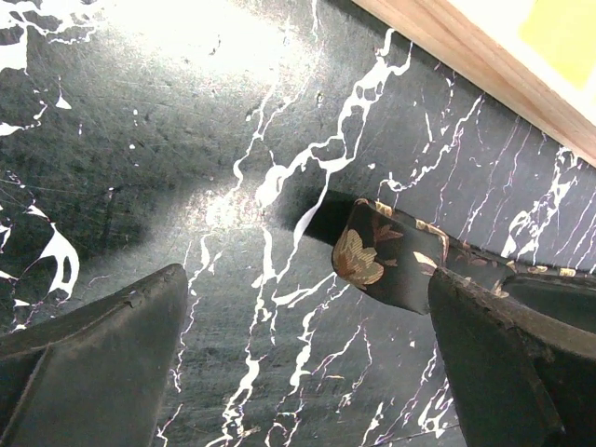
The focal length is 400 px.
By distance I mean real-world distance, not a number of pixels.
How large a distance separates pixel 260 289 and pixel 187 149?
0.079m

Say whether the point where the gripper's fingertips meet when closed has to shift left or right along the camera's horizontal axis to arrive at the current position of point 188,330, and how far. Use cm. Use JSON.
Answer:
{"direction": "left", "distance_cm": 5.5}

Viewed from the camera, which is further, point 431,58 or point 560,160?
point 560,160

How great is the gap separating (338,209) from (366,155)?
0.031 meters

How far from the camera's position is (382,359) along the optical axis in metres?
0.280

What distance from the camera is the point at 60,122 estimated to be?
13.6 centimetres

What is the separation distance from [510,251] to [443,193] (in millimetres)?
111

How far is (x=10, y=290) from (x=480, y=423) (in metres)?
0.160

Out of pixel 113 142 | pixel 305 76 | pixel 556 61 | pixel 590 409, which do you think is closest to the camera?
pixel 590 409

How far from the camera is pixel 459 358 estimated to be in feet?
0.381

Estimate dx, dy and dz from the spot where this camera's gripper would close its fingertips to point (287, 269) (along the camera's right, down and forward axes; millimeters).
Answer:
(-9, 4, 57)

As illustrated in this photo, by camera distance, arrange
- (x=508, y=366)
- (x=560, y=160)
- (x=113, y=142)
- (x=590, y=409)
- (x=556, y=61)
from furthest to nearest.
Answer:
(x=560, y=160)
(x=556, y=61)
(x=113, y=142)
(x=508, y=366)
(x=590, y=409)

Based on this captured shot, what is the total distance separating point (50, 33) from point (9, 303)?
95 millimetres

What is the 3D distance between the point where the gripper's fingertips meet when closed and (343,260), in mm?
34

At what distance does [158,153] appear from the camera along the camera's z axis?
0.155 meters

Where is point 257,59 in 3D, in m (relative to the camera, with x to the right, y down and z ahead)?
(-0.016, -0.065, 0.159)

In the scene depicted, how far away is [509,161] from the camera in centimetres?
26.7

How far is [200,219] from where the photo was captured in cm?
17.3

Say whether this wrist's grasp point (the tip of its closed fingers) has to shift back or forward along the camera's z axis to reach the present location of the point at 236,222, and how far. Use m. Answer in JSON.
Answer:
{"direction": "forward", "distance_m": 0.033}

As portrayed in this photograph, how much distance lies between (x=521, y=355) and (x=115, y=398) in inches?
3.66

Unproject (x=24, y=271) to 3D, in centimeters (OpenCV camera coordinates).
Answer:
(-9.8, 1.7, 14.7)

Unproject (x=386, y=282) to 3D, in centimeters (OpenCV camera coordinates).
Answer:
(3.8, 2.5, 16.8)

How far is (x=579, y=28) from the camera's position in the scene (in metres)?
0.194

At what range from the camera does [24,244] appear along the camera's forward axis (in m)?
0.144

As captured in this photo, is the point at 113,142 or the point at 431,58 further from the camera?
the point at 431,58

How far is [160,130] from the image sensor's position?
15.2cm

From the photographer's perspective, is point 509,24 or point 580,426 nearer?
point 580,426
